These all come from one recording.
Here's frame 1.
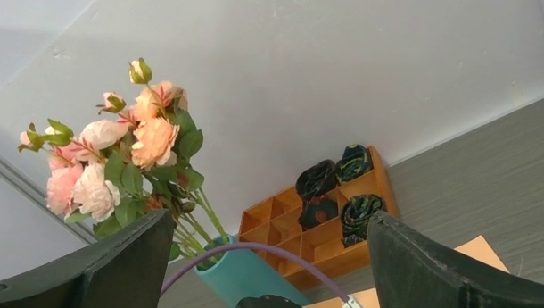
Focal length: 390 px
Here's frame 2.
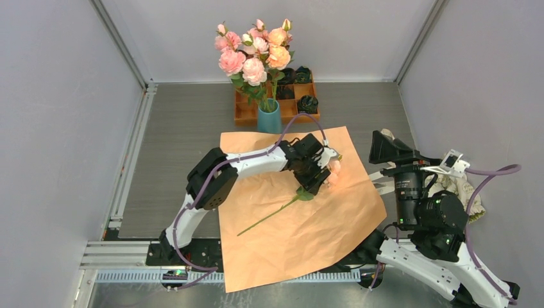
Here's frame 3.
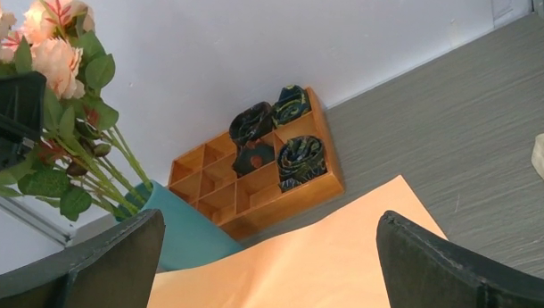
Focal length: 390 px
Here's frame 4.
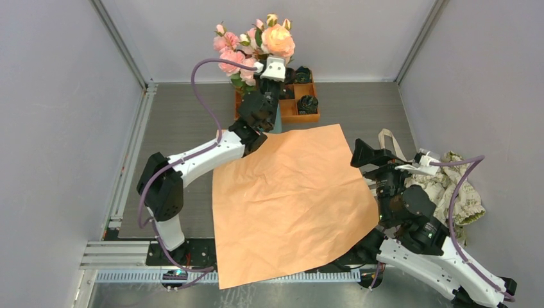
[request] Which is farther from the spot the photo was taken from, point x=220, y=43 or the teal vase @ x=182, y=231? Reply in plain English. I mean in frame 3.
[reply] Probably point x=220, y=43.
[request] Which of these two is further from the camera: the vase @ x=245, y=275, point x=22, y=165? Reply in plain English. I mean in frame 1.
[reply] Point x=22, y=165 is further.
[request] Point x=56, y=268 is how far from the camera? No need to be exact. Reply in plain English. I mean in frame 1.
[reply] Estimated at 87 mm.
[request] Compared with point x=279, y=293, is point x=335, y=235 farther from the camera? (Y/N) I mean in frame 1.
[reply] Y.
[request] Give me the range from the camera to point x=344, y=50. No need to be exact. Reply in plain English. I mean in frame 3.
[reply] Approximately 716 mm.
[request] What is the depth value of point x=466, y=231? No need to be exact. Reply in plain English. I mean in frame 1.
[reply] 566 mm.
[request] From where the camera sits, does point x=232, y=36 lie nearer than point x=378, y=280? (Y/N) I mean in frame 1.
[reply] N.
